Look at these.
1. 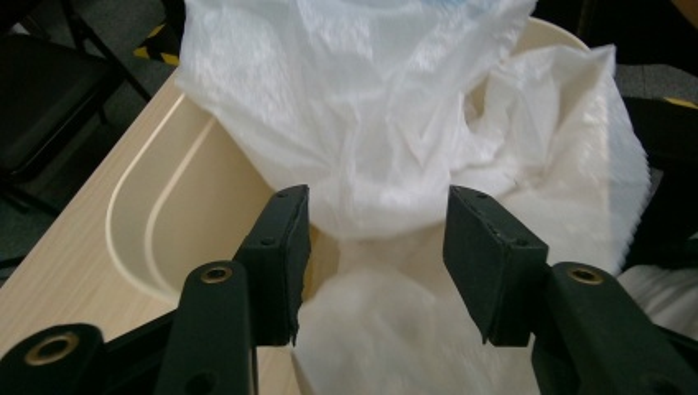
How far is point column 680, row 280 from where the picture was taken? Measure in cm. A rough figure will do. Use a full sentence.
The depth of point column 680, row 280 is 40 cm.
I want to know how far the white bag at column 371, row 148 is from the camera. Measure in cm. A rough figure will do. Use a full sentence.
Looking through the camera, the white bag at column 371, row 148 is about 17 cm away.
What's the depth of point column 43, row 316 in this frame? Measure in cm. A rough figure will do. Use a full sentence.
From the look of it, point column 43, row 316 is 41 cm from the camera.
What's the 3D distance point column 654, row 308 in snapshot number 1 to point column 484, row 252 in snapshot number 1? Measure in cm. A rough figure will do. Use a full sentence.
Going straight from point column 654, row 308 in snapshot number 1 to point column 484, row 252 in snapshot number 1 covers 44 cm.
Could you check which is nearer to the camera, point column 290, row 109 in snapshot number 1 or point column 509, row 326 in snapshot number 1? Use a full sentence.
Of point column 509, row 326 in snapshot number 1 and point column 290, row 109 in snapshot number 1, the one nearer the lens is point column 509, row 326 in snapshot number 1.
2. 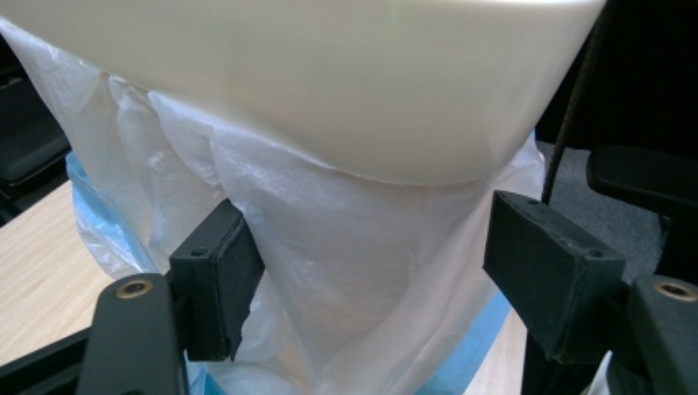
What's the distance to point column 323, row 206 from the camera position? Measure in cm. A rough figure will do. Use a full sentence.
Point column 323, row 206 has a depth from the camera of 9 cm.
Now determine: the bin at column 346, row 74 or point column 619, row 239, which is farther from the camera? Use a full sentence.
As for the bin at column 346, row 74 and point column 619, row 239, the farther away is point column 619, row 239.
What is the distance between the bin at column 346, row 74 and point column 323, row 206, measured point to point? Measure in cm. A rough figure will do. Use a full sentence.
The distance of the bin at column 346, row 74 from point column 323, row 206 is about 3 cm.
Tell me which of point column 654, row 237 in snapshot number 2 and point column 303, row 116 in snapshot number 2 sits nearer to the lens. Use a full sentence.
In the depth comparison of point column 654, row 237 in snapshot number 2 and point column 303, row 116 in snapshot number 2, the closer one is point column 303, row 116 in snapshot number 2.
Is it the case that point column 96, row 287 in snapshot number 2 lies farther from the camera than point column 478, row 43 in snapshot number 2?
yes
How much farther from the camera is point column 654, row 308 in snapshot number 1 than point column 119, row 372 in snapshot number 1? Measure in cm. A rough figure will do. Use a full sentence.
The extra depth of point column 654, row 308 in snapshot number 1 over point column 119, row 372 in snapshot number 1 is 32 cm.
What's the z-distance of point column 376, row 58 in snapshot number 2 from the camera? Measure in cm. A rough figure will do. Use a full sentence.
The depth of point column 376, row 58 in snapshot number 2 is 8 cm.
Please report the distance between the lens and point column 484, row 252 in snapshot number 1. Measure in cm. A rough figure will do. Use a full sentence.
The estimated depth of point column 484, row 252 in snapshot number 1 from the camera is 8 cm.
